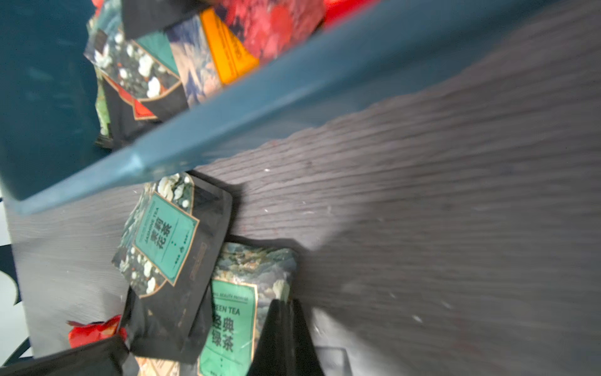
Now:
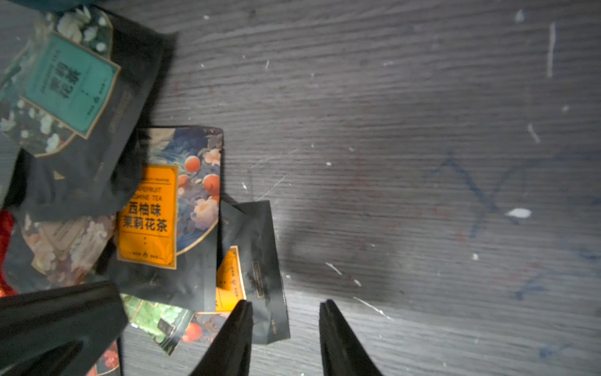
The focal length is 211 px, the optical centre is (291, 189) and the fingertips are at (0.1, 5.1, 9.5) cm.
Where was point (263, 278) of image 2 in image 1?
out of view
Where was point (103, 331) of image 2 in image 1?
out of view
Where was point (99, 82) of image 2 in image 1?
[184, 234]
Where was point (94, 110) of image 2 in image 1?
[180, 258]
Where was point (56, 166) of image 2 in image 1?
[151, 307]
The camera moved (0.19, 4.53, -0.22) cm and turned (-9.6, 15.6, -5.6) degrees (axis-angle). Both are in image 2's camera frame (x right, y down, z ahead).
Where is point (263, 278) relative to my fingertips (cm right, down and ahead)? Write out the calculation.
Match in image 1: out of view, so can't triangulate
Depth ≈ 11.5 cm
Right of the camera ≈ -1.5 cm
Down from the camera ≈ 4.6 cm
From the fingertips = (right, down, depth) − fingertips = (-1.5, 4.6, 11.5) − (0.1, 5.1, 9.5) = (-1.6, -0.5, 2.0) cm
Between the fingers? no
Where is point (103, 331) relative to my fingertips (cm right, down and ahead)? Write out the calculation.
Match in image 1: out of view, so can't triangulate
Depth ≈ 8.5 cm
Right of the camera ≈ -7.6 cm
Down from the camera ≈ 5.4 cm
From the fingertips = (right, down, depth) − fingertips = (-7.6, 5.4, 8.5) − (0.1, 5.1, 9.5) = (-7.7, 0.3, -1.0) cm
Between the fingers? no
